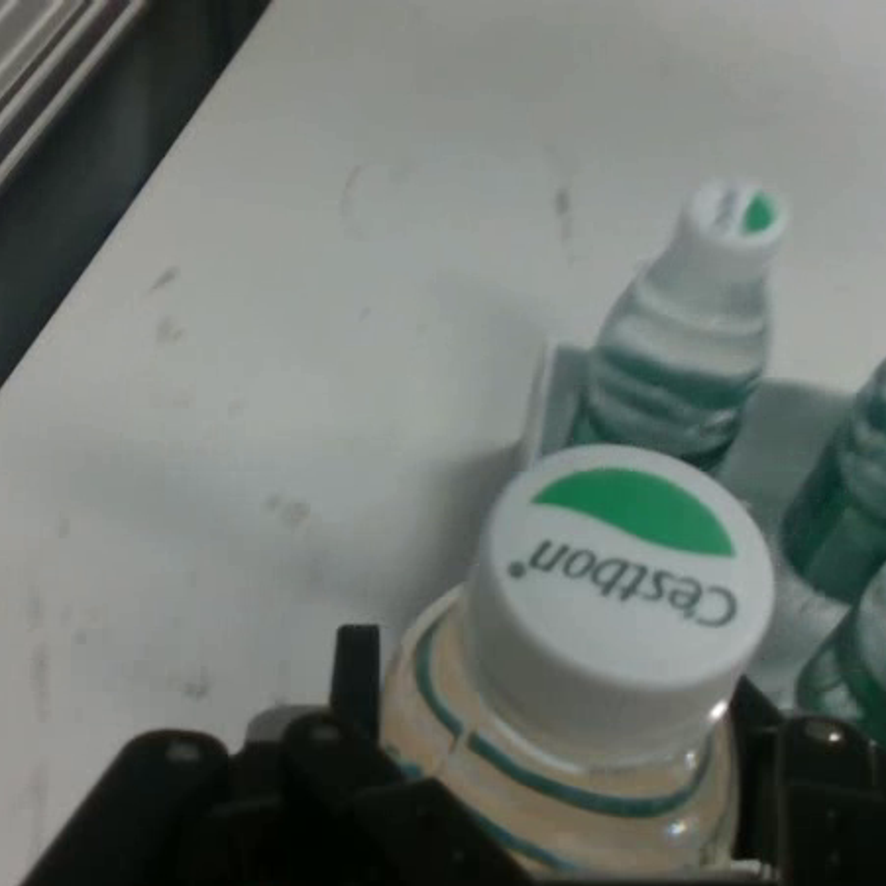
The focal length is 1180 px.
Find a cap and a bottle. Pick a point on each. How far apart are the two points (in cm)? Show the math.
Cap: at (729, 230), depth ~ 37.9 cm
Bottle: at (678, 362), depth ~ 41.4 cm
Offset in the image plane ~ 3.9 cm
Depth offset = 41.4 - 37.9 = 3.5 cm
Distance = sqrt(offset in the image plane**2 + depth offset**2) = sqrt(3.9**2 + 3.5**2) = 5.2 cm
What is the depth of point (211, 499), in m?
0.546
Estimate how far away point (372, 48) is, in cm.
74.4
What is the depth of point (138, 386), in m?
0.584
